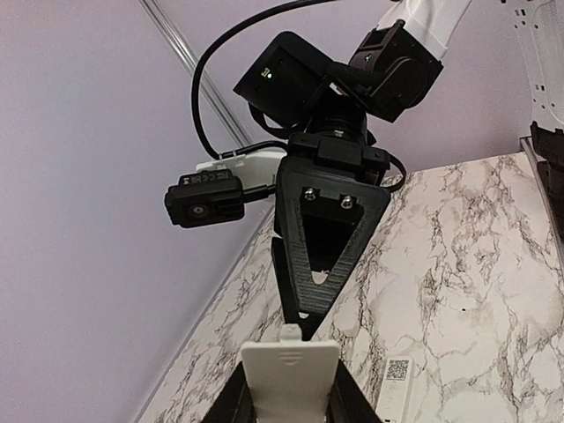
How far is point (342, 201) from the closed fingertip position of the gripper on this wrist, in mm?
97

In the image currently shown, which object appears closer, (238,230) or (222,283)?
(222,283)

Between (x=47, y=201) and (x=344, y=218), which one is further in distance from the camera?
(x=47, y=201)

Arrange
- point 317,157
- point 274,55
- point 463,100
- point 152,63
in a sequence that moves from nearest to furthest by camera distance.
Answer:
point 317,157 → point 274,55 → point 463,100 → point 152,63

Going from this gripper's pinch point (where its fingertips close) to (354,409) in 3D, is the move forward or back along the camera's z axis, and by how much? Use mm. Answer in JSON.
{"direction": "back", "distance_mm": 31}

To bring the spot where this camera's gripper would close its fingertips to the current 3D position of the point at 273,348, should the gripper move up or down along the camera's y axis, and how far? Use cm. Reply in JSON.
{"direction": "up", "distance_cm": 2.2}

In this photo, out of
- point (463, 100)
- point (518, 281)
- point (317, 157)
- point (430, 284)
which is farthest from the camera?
point (463, 100)

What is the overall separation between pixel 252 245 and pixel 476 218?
555 millimetres

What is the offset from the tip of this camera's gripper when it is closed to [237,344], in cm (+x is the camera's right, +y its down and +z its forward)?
(-9.9, 19.3, 44.6)

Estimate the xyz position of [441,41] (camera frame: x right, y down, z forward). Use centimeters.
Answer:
(13.4, -15.3, 20.4)

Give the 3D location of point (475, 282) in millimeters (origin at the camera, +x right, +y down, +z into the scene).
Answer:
(276, 95, 372)

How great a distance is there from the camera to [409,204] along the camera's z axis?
1.927ft

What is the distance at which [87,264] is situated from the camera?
0.511 m

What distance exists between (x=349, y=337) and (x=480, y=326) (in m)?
0.198

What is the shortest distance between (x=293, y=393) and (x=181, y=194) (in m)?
0.148

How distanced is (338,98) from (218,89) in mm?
674

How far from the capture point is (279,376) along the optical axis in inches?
2.80

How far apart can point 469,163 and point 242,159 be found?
57.8 centimetres

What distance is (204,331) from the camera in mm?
618

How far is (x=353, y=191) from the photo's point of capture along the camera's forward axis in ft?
0.529

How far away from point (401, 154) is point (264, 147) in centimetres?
59.4

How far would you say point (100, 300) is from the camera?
1.700ft

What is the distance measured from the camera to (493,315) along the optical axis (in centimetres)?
31.9

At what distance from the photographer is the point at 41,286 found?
428mm

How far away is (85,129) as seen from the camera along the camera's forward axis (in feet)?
1.738

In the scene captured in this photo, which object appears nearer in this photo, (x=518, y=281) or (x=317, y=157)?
(x=317, y=157)

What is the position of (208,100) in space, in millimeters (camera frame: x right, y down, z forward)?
(-233, -344, 811)
